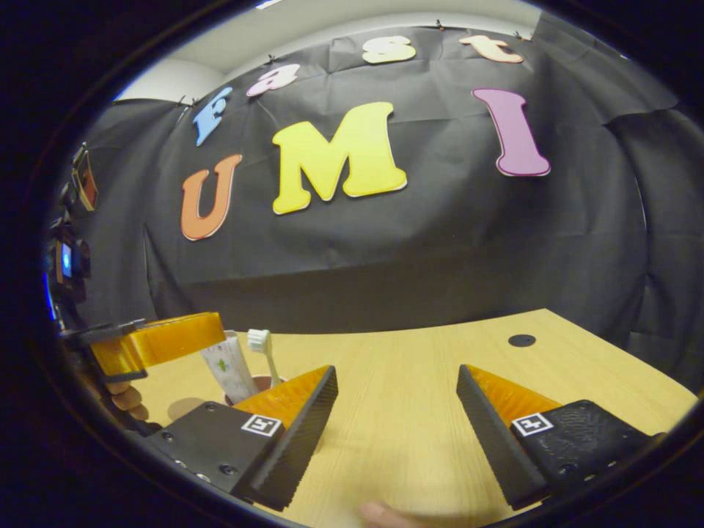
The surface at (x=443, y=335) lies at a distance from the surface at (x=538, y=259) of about 29 centimetres.
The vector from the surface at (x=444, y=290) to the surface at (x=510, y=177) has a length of 32 centimetres.
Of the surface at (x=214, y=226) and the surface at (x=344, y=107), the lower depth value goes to the surface at (x=344, y=107).
